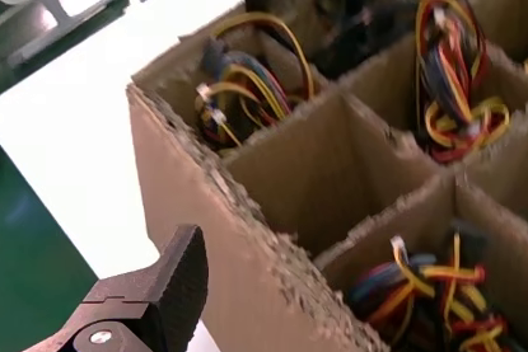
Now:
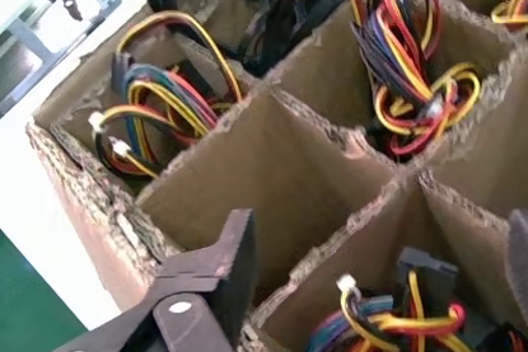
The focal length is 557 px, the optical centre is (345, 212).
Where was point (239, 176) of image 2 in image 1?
[302, 156]
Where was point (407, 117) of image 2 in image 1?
[450, 133]
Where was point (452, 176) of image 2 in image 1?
[479, 181]
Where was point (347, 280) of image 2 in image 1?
[398, 240]
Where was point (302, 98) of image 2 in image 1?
[366, 103]
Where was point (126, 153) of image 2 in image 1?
[222, 121]
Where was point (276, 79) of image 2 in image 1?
[348, 85]
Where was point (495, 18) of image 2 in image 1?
out of view
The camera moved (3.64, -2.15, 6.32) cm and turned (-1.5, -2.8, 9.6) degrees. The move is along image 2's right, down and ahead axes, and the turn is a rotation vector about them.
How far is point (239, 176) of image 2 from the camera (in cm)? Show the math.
Match in image 1: (302, 156)
Lens distortion: small
With the camera's turn undone = (302, 156) rotated by (1.5, 2.8, -9.6) degrees = (319, 147)
Disparity in x = 319 - 239 = 80 px
Pixels from centre = 319 - 345 = -26 px
Depth = (focal length * move right - pixels from centre * move ahead) / disparity = (557 * 3.64 - (-26) * 6.32) / 80 = (2027.48 - (-164.32)) / 80 = 2191.8 / 80 = 27.4 cm
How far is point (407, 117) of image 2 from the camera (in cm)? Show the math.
Match in image 1: (450, 133)
Lens distortion: small
With the camera's turn undone = (450, 133) rotated by (1.5, 2.8, -9.6) degrees = (463, 98)
Disparity in x = 463 - 407 = 56 px
Pixels from centre = 463 - 345 = 118 px
Depth = (focal length * move right - pixels from centre * move ahead) / disparity = (557 * 3.64 - 118 * 6.32) / 56 = (2027.48 - 745.76) / 56 = 1281.72 / 56 = 22.9 cm
